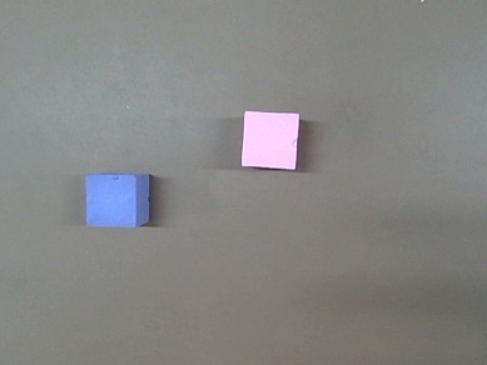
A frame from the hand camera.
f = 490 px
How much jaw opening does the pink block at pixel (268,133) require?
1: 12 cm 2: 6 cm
2
